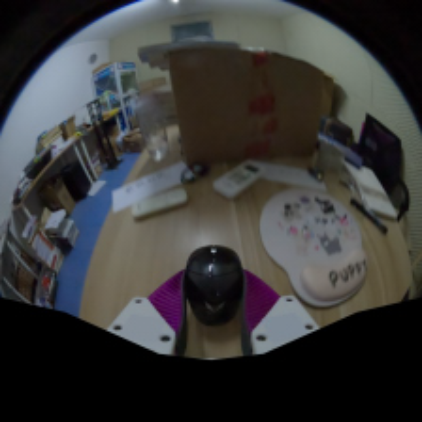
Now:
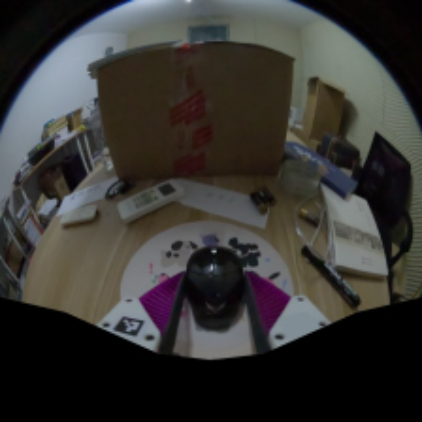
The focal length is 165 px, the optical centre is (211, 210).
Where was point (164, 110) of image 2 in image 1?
[244, 102]
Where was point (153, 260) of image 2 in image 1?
[278, 220]
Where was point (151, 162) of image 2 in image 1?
[226, 147]
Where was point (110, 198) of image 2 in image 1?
[189, 183]
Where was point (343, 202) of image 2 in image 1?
[359, 172]
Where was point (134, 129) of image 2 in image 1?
[215, 116]
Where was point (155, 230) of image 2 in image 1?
[262, 200]
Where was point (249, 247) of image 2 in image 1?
[326, 202]
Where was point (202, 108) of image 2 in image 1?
[272, 104]
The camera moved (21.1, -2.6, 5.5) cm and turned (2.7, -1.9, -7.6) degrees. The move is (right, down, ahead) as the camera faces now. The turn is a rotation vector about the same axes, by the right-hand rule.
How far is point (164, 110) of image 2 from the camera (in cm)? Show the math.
Same point in image 1: (244, 102)
Lens distortion: too large to triangulate
Depth ≈ 27.2 cm
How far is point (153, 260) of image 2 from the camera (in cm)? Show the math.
Same point in image 1: (278, 220)
Lens distortion: too large to triangulate
Depth ≈ 22.2 cm
